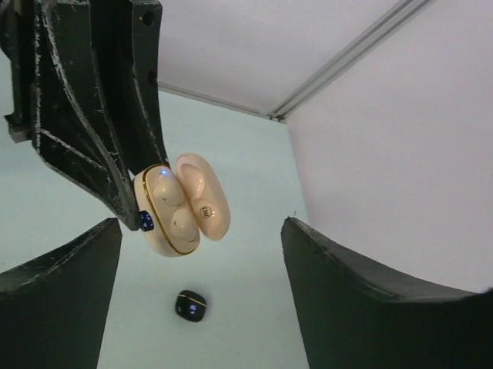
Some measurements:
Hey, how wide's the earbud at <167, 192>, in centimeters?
I'd put it at 1.5 centimeters.
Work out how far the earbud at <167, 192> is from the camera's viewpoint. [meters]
0.176 meters.
